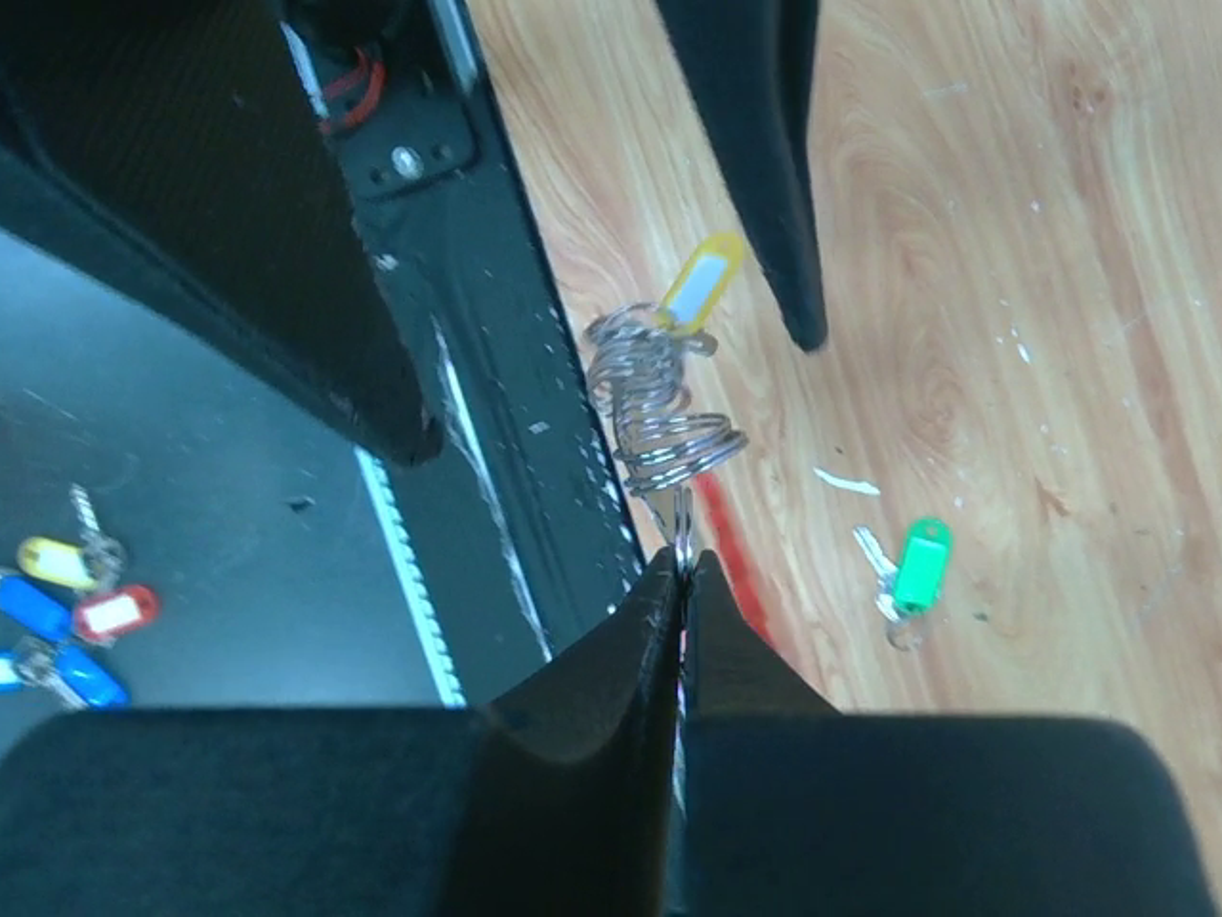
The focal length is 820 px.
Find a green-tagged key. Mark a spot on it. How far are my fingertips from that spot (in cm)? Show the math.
Where the fingertips would meet: at (687, 562), depth ≈ 14.9 cm
Green-tagged key: at (927, 549), depth ≈ 41.0 cm
Forward = object depth - fingertip depth = 41.0 - 14.9 = 26.1 cm
Right of the fingertips ≈ 10.9 cm
Down from the fingertips ≈ 2.8 cm
Straight-line distance = √(forward² + right² + down²) = √(26.1² + 10.9² + 2.8²) = 28.4 cm
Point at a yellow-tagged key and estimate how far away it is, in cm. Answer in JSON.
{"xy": [50, 558], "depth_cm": 46.2}
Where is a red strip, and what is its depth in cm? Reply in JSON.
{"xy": [718, 514], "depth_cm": 42.3}
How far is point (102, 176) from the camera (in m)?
0.089
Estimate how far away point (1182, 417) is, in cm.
39.4
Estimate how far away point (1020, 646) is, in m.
0.412
